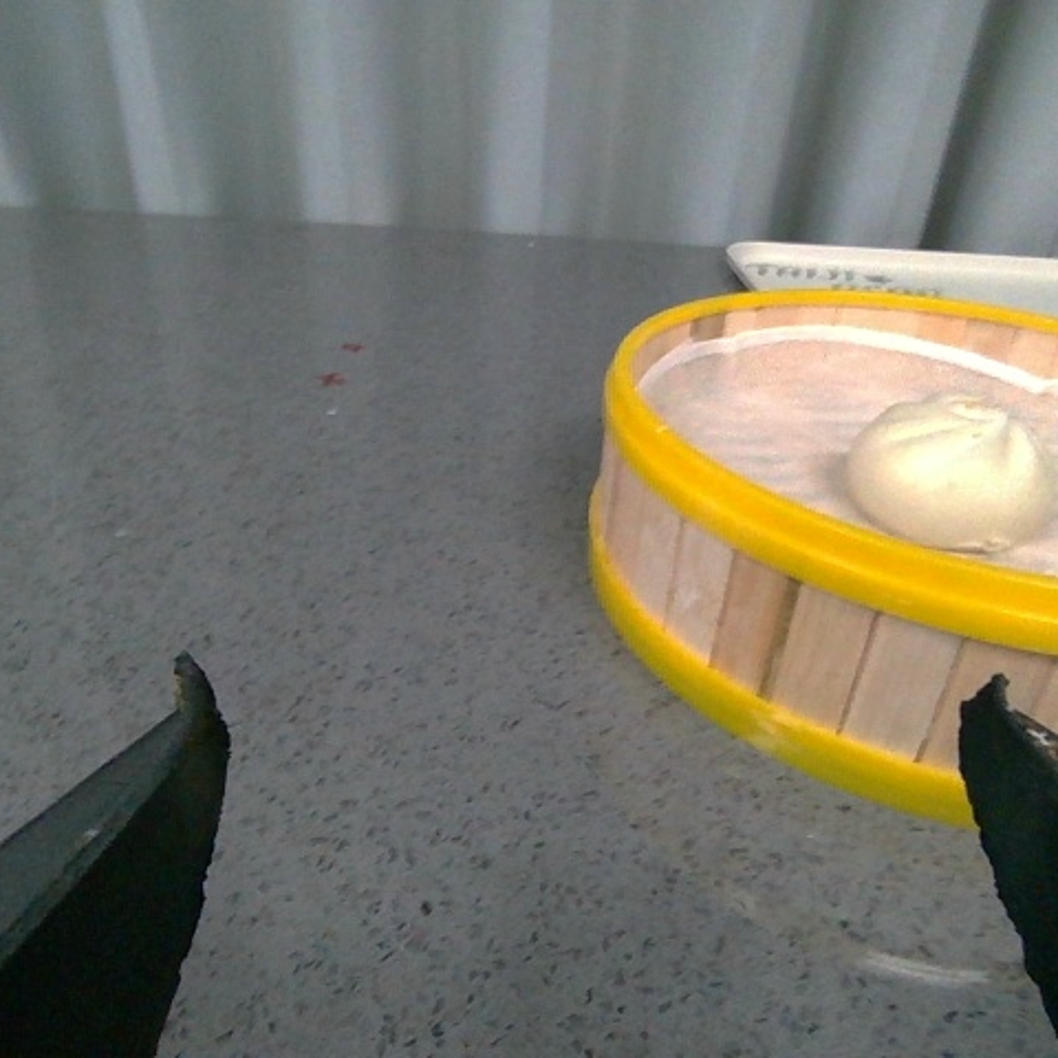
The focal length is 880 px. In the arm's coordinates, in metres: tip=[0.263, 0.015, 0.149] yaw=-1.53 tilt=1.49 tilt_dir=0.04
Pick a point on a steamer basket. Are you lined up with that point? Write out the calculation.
Steamer basket: pixel (832, 640)
Where the gripper would land, going straight down: below the picture
Error right in the picture ≈ 0.069 m
Error up in the picture ≈ 0.085 m
Picture right, in the arm's axes = (cos(yaw), sin(yaw)) = (cos(-1.53), sin(-1.53)) = (0.041, -0.999)
Picture up, in the arm's axes = (-sin(yaw), cos(yaw)) = (0.999, 0.041)
Move = error right × picture right + error up × picture up = 0.069 × (0.041, -0.999) + 0.085 × (0.999, 0.041) = (0.088, -0.065) m
New position = tip + move = (0.263, 0.015) + (0.088, -0.065) = (0.351, -0.050) m
Length of the move = √(0.088² + (-0.065)²) = 0.109 m
Lined up (within 0.02 m)? 0.109 ≥ 0.02, so no
